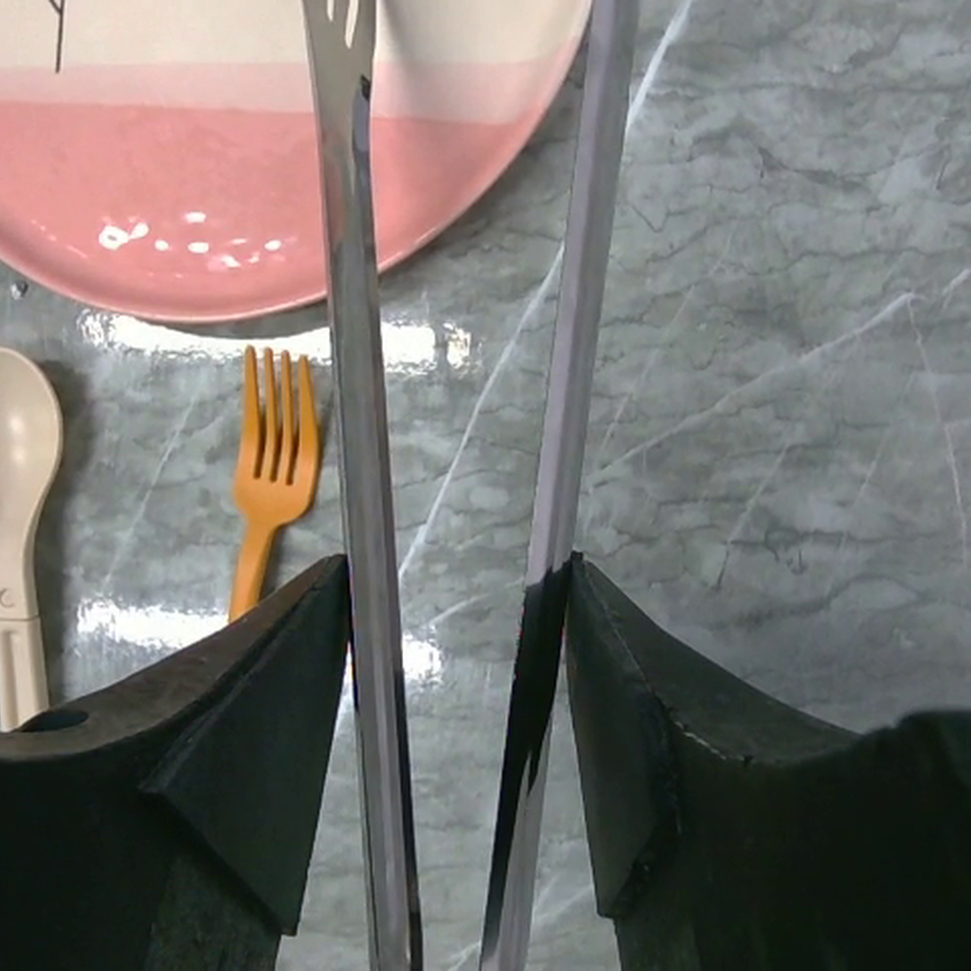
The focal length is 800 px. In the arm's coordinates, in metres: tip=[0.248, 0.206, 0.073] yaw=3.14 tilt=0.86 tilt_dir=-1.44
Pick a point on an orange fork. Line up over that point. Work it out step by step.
Orange fork: pixel (276, 476)
Spot straight below the gripper: (504, 543)
Error right in the image ≈ -0.064 m
Error up in the image ≈ 0.018 m
Image right, in the arm's axes = (cos(yaw), sin(yaw)) = (cos(3.14), sin(3.14)) = (-1.000, 0.002)
Image up, in the arm's axes = (-sin(yaw), cos(yaw)) = (-0.002, -1.000)
Move = error right * image right + error up * image up = -0.064 * (-1.000, 0.002) + 0.018 * (-0.002, -1.000) = (0.064, -0.018) m
New position = tip + move = (0.248, 0.206) + (0.064, -0.018) = (0.312, 0.188) m
Length of the move = sqrt(0.064^2 + (-0.018)^2) = 0.066 m
Lined up already (within 0.02 m)? 0.066 >= 0.02, so no
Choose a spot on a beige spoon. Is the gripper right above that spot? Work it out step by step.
Beige spoon: pixel (7, 419)
Spot straight below the gripper: (504, 543)
Error right in the image ≈ -0.140 m
Error up in the image ≈ 0.034 m
Image right, in the arm's axes = (cos(yaw), sin(yaw)) = (cos(3.14), sin(3.14)) = (-1.000, 0.002)
Image up, in the arm's axes = (-sin(yaw), cos(yaw)) = (-0.002, -1.000)
Move = error right * image right + error up * image up = -0.140 * (-1.000, 0.002) + 0.034 * (-0.002, -1.000) = (0.140, -0.034) m
New position = tip + move = (0.248, 0.206) + (0.140, -0.034) = (0.388, 0.172) m
Length of the move = sqrt(0.140^2 + (-0.034)^2) = 0.144 m
Lined up (within 0.02 m)? 0.144 >= 0.02, so no
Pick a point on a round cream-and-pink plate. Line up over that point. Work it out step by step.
Round cream-and-pink plate: pixel (118, 146)
Spot straight below the gripper: (504, 543)
Error right in the image ≈ -0.106 m
Error up in the image ≈ 0.109 m
Image right, in the arm's axes = (cos(yaw), sin(yaw)) = (cos(3.14), sin(3.14)) = (-1.000, 0.002)
Image up, in the arm's axes = (-sin(yaw), cos(yaw)) = (-0.002, -1.000)
Move = error right * image right + error up * image up = -0.106 * (-1.000, 0.002) + 0.109 * (-0.002, -1.000) = (0.106, -0.109) m
New position = tip + move = (0.248, 0.206) + (0.106, -0.109) = (0.354, 0.097) m
Length of the move = sqrt(0.106^2 + (-0.109)^2) = 0.152 m
Lined up already (within 0.02 m)? 0.152 >= 0.02, so no
